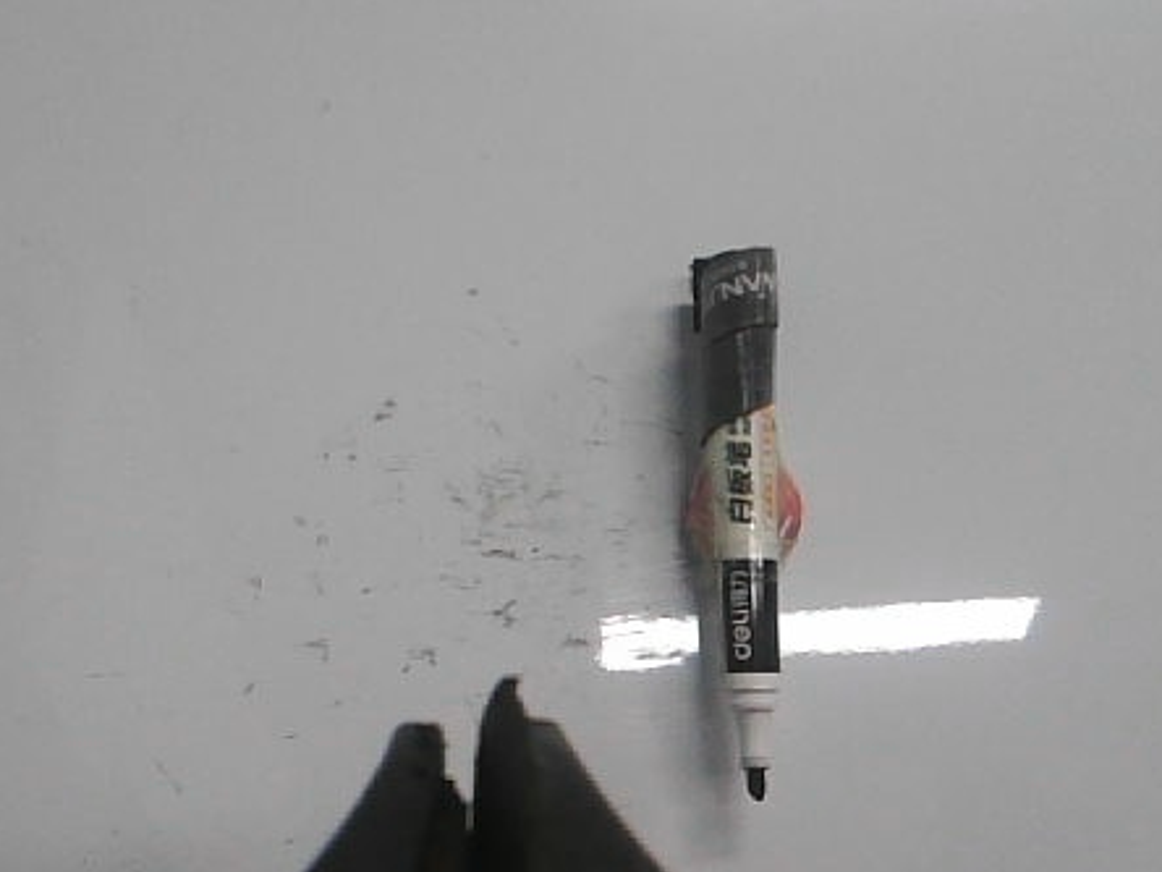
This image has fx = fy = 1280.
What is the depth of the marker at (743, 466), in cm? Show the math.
Real size ≈ 13.0 cm
Opposite edges: (743, 250), (743, 771)
Size in the image = 771 - 250 = 521 px
Depth = focal length · real size / size in the image = 1280 · 13.0 / 521 = 31.9 cm
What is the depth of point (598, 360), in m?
0.35
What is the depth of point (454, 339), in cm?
35.3
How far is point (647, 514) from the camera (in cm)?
34.5
